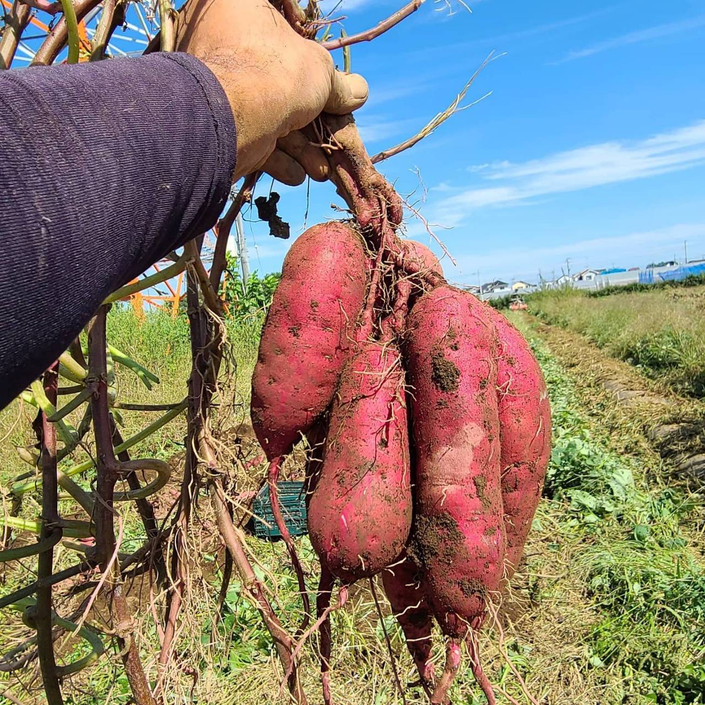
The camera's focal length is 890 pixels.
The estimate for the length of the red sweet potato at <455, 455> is 0.219 metres.
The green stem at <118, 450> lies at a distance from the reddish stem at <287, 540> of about 0.136 metres.
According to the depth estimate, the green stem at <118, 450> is 0.617 metres from the camera.
